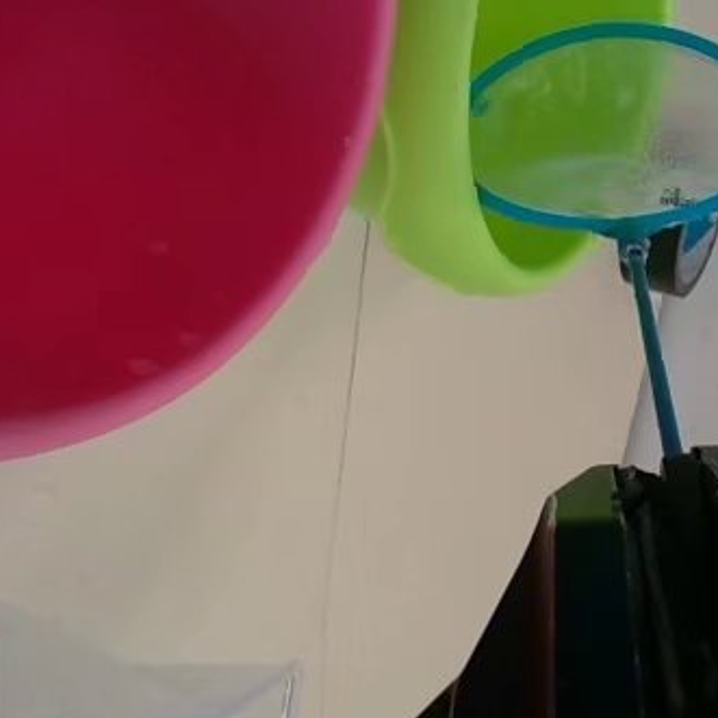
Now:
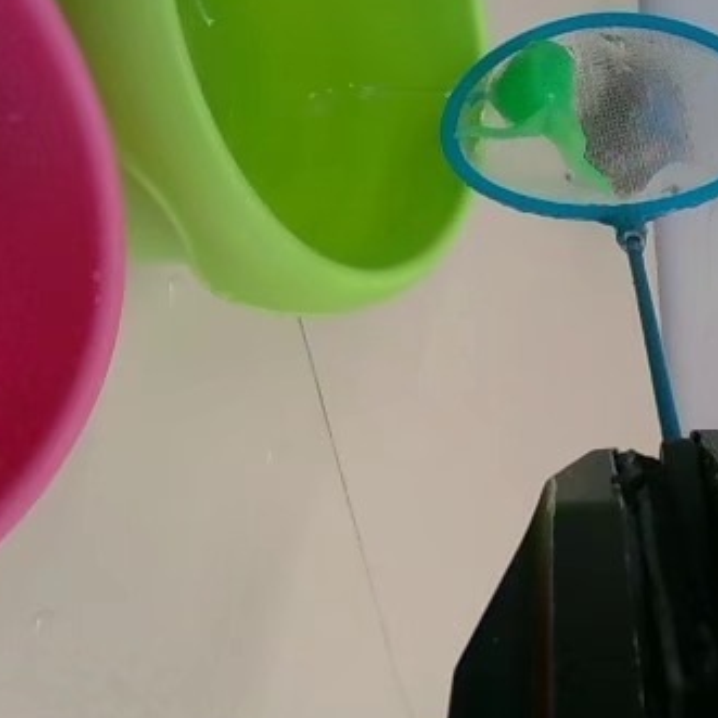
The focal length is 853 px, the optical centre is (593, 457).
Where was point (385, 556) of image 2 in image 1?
[369, 514]
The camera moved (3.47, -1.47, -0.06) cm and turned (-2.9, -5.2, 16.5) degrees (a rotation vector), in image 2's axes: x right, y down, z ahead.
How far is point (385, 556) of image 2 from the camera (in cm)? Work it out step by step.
In image 1: (369, 514)
Lens distortion: small
With the camera's turn undone = (369, 514) rotated by (2.9, 5.2, -16.5) degrees = (468, 520)
Disparity in x = 468 - 385 = 83 px
Pixels from centre = 468 - 593 = -125 px
Depth = (focal length * move right - pixels from centre * move ahead) / disparity = (853 * 3.47 - (-125) * (-0.06)) / 83 = (2959.91 - 7.5) / 83 = 2952.41 / 83 = 35.6 cm
